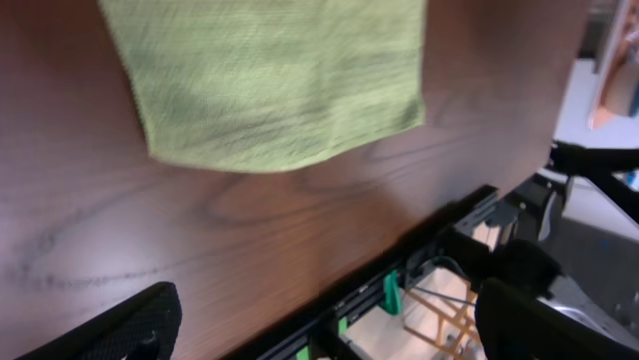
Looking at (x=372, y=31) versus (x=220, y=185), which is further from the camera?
(x=372, y=31)

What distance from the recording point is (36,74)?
0.172 m

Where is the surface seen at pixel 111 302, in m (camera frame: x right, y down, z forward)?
(-0.155, 0.090, 0.236)

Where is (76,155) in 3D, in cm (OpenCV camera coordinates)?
(-14.9, -1.5, 19.5)

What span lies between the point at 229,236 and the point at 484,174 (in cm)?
51.9

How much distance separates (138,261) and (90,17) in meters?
0.163

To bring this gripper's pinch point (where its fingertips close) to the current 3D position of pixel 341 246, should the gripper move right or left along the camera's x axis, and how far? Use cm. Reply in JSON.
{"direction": "right", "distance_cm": 2.5}

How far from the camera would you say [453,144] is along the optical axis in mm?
499

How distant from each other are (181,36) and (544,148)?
0.906 m

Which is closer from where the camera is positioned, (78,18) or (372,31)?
(78,18)

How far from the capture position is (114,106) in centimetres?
19.9

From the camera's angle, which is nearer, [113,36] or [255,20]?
[113,36]

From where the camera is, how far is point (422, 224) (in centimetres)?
51.6

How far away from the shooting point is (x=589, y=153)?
0.306 metres

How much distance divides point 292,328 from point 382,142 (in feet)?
0.777

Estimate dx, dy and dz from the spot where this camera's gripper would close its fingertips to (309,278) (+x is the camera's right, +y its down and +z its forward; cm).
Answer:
(-1.4, 7.9, 27.9)

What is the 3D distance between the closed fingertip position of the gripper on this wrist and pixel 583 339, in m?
0.061

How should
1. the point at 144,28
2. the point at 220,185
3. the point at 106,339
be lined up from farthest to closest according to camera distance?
1. the point at 220,185
2. the point at 144,28
3. the point at 106,339

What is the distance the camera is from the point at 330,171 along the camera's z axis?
0.342 m

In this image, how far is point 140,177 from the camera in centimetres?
22.2

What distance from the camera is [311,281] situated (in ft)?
1.243

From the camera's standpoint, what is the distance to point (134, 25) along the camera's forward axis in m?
0.193

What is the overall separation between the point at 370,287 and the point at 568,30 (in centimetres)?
68.4

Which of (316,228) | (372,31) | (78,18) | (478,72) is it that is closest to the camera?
(78,18)

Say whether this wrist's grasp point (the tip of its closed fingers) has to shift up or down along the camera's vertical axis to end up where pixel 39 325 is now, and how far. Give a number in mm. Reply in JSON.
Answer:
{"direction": "down", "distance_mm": 61}

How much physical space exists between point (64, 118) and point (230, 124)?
0.102 metres

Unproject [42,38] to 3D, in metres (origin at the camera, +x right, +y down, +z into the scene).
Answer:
(-0.147, -0.075, 0.169)
